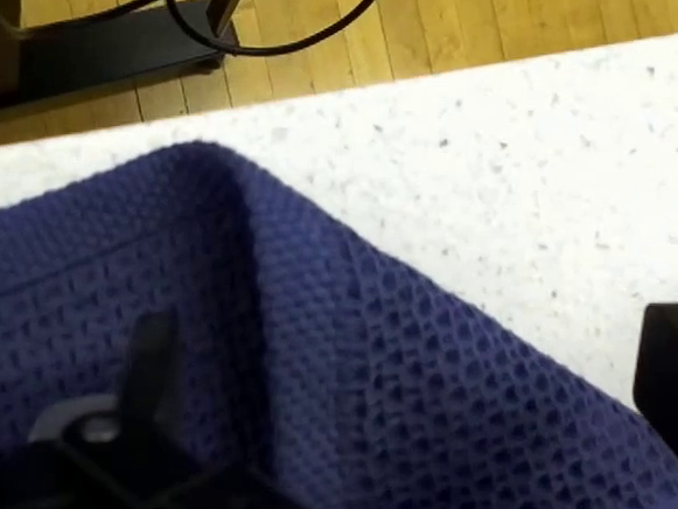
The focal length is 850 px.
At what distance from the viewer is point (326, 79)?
113.6cm

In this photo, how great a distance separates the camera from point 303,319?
0.549 feet

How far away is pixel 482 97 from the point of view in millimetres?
220

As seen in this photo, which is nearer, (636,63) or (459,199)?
(459,199)

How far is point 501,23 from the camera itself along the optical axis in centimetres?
123.6

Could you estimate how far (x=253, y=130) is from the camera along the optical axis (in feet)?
0.647

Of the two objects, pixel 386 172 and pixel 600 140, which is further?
pixel 600 140

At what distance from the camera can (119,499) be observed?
0.315 ft

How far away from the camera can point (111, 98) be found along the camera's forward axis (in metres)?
1.030

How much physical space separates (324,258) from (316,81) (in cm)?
98.9

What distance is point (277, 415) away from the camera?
0.561ft

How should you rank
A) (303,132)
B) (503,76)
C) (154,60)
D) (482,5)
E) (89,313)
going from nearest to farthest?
(89,313) → (303,132) → (503,76) → (154,60) → (482,5)

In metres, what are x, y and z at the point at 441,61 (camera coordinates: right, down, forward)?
(0.139, -0.268, 1.198)

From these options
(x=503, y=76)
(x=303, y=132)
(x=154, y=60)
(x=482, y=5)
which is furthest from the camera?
(x=482, y=5)

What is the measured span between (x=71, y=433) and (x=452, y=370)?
89mm

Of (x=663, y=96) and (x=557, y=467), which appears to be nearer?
(x=557, y=467)

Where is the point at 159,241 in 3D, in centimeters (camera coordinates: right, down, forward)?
(-3.9, -0.3, 17.9)

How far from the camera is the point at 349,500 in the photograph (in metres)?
0.175

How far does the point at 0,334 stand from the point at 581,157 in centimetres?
15.1

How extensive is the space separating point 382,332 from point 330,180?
0.153 feet

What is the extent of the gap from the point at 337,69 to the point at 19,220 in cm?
100.1

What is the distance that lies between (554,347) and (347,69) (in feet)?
3.165

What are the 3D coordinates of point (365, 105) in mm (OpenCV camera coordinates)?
(6, -36, 208)
